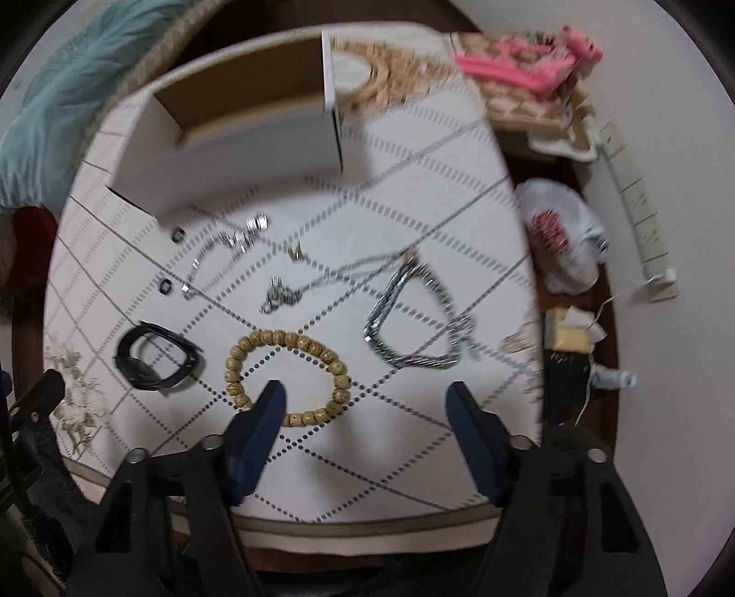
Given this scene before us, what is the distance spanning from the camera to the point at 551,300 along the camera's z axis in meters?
0.610

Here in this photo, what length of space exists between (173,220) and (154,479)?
0.219 m

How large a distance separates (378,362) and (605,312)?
73.6cm

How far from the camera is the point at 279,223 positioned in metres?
0.194

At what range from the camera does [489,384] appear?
17.5 centimetres

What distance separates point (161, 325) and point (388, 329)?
0.180 metres

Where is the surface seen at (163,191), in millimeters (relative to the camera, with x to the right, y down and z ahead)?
(-163, -98, 170)

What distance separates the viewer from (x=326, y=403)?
0.176 m

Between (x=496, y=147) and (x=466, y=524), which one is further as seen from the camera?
(x=496, y=147)

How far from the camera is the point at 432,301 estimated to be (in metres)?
0.183

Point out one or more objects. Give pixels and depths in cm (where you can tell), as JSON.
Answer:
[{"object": "chunky silver chain", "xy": [413, 316]}, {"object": "silver bracelet", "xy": [229, 243]}, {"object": "white plastic bag", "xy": [560, 234], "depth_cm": 46.2}, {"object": "thin pendant necklace", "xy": [280, 294]}, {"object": "wooden bead bracelet", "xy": [287, 340]}]

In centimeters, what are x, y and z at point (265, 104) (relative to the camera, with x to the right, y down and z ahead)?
(-9.8, -20.4, 21.0)

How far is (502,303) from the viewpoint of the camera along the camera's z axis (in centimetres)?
18.2

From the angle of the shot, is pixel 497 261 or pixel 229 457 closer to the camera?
pixel 229 457

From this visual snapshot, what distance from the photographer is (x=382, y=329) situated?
0.182 metres

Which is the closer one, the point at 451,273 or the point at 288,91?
the point at 451,273

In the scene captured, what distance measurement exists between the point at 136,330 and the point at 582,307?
88.1 cm

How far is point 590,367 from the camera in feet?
1.811
